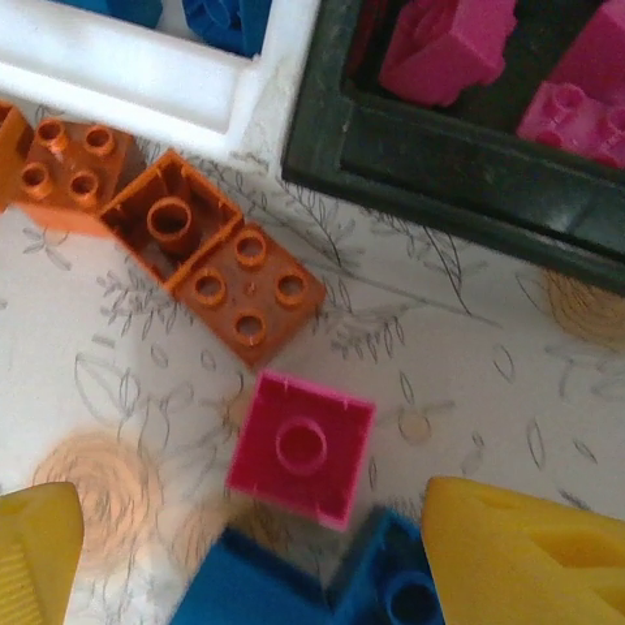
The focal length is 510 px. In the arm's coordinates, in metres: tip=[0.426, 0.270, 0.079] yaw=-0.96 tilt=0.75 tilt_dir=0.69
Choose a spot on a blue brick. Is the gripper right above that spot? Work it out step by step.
Blue brick: pixel (268, 586)
Where the gripper would land: (261, 497)
Error right in the picture: about 0.001 m
Error up in the picture: about -0.019 m
Picture right, in the arm's axes = (cos(yaw), sin(yaw)) = (cos(-0.96), sin(-0.96)) = (0.574, -0.819)
Picture up, in the arm's axes = (-sin(yaw), cos(yaw)) = (0.819, 0.574)
Move = error right * picture right + error up * picture up = 0.001 * (0.574, -0.819) + (-0.019) * (0.819, 0.574) = (-0.015, -0.012) m
Goal = tip + move = (0.426, 0.270) + (-0.015, -0.012) = (0.411, 0.258) m
Distance to move = sqrt((-0.015)^2 + (-0.012)^2) = 0.019 m
Lined up (within 0.02 m)? 0.019 < 0.02, so yes
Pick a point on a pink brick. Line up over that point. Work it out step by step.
Pink brick: pixel (301, 447)
Where the gripper would land: (261, 497)
Error right in the picture: about 0.011 m
Error up in the picture: about 0.012 m
Picture right, in the arm's axes = (cos(yaw), sin(yaw)) = (cos(-0.96), sin(-0.96)) = (0.574, -0.819)
Picture up, in the arm's axes = (-sin(yaw), cos(yaw)) = (0.819, 0.574)
Move = error right * picture right + error up * picture up = 0.011 * (0.574, -0.819) + 0.012 * (0.819, 0.574) = (0.016, -0.002) m
Goal = tip + move = (0.426, 0.270) + (0.016, -0.002) = (0.442, 0.268) m
Distance to move = sqrt(0.016^2 + (-0.002)^2) = 0.016 m
Lined up before moving (within 0.02 m)? 0.016 < 0.02, so yes
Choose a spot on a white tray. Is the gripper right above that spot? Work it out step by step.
White tray: pixel (112, 72)
Where the gripper would land: (261, 497)
Error right in the picture: about -0.039 m
Error up in the picture: about 0.115 m
Picture right, in the arm's axes = (cos(yaw), sin(yaw)) = (cos(-0.96), sin(-0.96)) = (0.574, -0.819)
Picture up, in the arm's axes = (-sin(yaw), cos(yaw)) = (0.819, 0.574)
Move = error right * picture right + error up * picture up = -0.039 * (0.574, -0.819) + 0.115 * (0.819, 0.574) = (0.072, 0.098) m
Goal = tip + move = (0.426, 0.270) + (0.072, 0.098) = (0.498, 0.368) m
Distance to move = sqrt(0.072^2 + 0.098^2) = 0.122 m
Lined up (within 0.02 m)? 0.122 >= 0.02, so no
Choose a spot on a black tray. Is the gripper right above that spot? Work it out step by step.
Black tray: pixel (451, 176)
Where the gripper would land: (261, 497)
Error right in the picture: about 0.051 m
Error up in the picture: about 0.077 m
Picture right, in the arm's axes = (cos(yaw), sin(yaw)) = (cos(-0.96), sin(-0.96)) = (0.574, -0.819)
Picture up, in the arm's axes = (-sin(yaw), cos(yaw)) = (0.819, 0.574)
Move = error right * picture right + error up * picture up = 0.051 * (0.574, -0.819) + 0.077 * (0.819, 0.574) = (0.092, 0.002) m
Goal = tip + move = (0.426, 0.270) + (0.092, 0.002) = (0.518, 0.272) m
Distance to move = sqrt(0.092^2 + 0.002^2) = 0.092 m
Lined up (within 0.02 m)? 0.092 >= 0.02, so no
